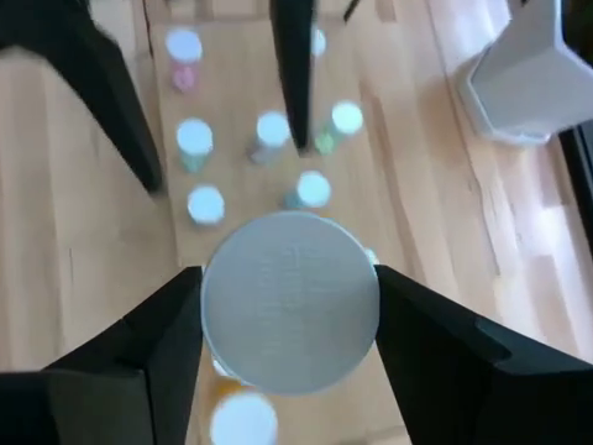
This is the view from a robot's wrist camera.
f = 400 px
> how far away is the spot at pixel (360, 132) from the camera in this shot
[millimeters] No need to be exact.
398
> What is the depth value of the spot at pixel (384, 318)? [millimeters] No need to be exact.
102
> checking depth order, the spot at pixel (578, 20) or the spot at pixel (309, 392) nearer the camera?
spot at pixel (309, 392)
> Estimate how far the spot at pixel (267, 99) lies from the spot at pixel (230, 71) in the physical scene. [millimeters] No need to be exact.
44
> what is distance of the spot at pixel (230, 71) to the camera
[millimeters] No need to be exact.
373
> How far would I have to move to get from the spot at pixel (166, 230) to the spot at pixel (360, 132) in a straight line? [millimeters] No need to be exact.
210
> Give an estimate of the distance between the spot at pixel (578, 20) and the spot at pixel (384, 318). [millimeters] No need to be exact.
413
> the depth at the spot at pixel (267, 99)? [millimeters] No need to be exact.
378
